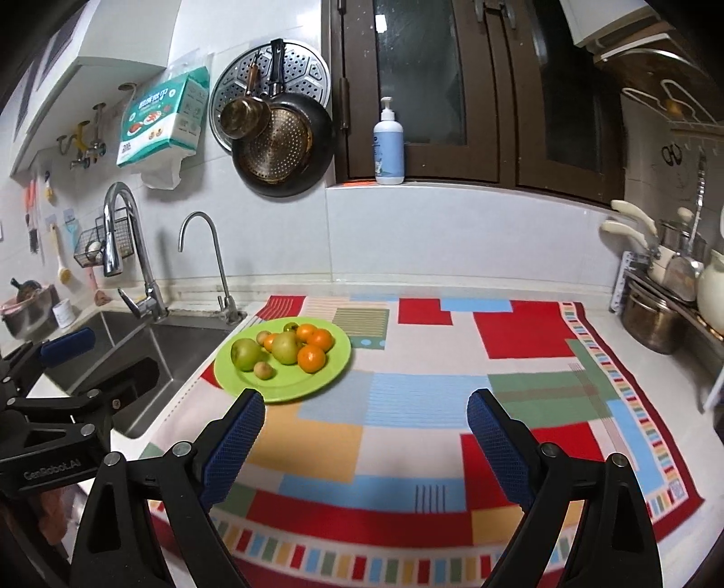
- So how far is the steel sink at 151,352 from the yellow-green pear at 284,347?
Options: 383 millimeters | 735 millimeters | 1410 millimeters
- 383 millimeters
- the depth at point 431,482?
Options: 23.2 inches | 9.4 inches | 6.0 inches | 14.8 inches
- 9.4 inches
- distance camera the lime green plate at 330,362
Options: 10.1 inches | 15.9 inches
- 15.9 inches
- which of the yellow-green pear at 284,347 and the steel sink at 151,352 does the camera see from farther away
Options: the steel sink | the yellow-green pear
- the steel sink
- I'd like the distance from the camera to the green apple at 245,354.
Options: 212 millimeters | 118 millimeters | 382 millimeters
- 382 millimeters
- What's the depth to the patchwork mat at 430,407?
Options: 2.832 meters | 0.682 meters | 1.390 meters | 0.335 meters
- 0.335 meters
